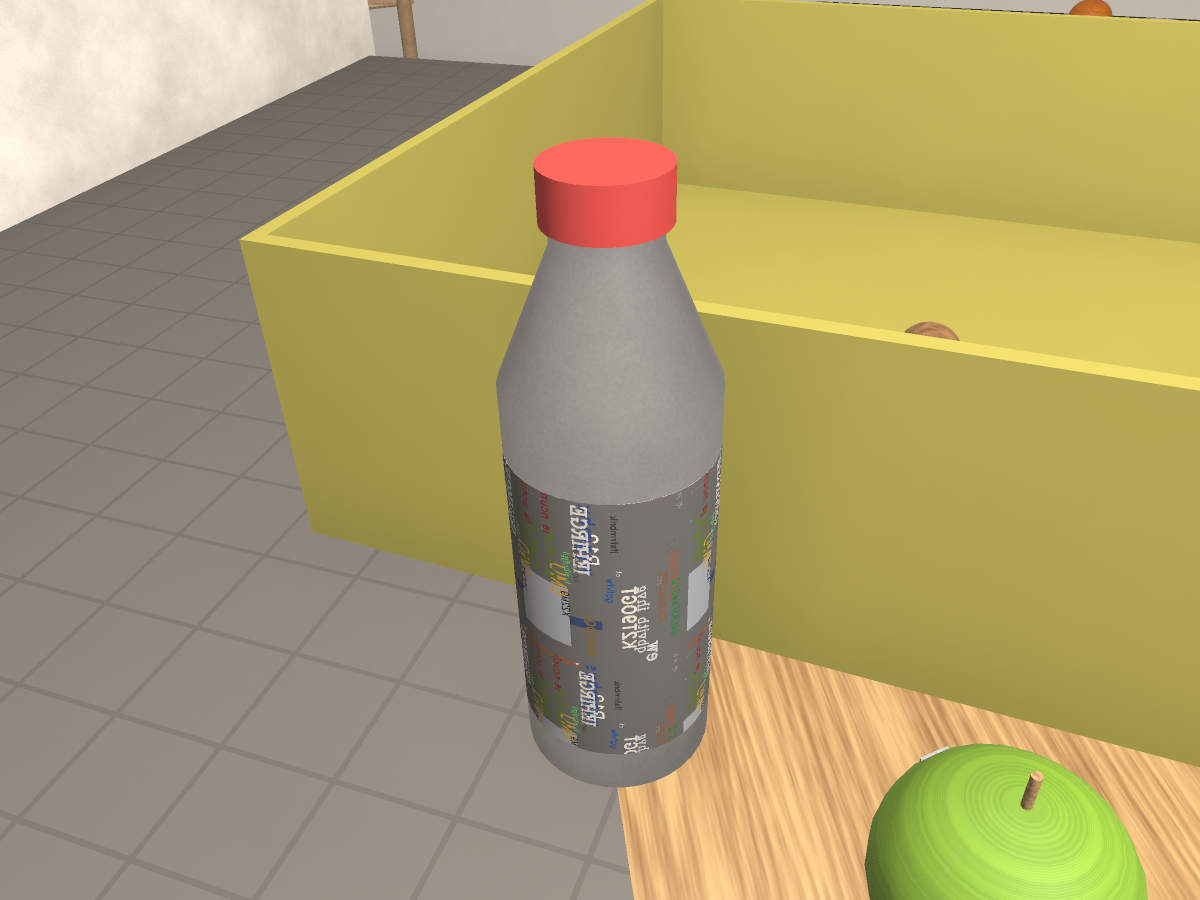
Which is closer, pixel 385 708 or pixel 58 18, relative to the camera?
pixel 385 708

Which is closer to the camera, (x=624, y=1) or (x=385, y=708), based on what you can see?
(x=385, y=708)

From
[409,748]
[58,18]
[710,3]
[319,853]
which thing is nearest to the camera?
[319,853]

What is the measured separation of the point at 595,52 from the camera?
1.728ft

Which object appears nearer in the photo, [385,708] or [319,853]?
[319,853]

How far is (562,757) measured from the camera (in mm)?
283

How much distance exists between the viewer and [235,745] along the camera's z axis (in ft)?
0.980

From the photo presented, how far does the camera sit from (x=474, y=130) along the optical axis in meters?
0.424

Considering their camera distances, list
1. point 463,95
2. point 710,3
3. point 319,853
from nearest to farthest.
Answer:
point 319,853, point 710,3, point 463,95

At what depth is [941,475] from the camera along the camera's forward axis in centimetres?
26.3

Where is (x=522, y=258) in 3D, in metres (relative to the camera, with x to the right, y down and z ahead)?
(-0.039, -0.096, 0.493)

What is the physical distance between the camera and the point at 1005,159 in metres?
0.583

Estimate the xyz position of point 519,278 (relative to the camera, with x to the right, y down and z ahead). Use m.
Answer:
(-0.023, -0.049, 0.283)

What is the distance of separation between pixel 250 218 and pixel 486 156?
0.275 m

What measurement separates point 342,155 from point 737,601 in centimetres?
56.1

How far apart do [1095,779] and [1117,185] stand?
410 millimetres

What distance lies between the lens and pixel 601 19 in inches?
146.86

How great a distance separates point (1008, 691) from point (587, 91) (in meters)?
0.374

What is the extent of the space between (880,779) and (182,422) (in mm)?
333

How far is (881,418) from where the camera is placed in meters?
0.260

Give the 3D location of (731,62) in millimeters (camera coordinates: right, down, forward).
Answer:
(82, -241, 613)

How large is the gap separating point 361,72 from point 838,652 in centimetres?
82.0

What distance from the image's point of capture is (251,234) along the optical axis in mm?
315
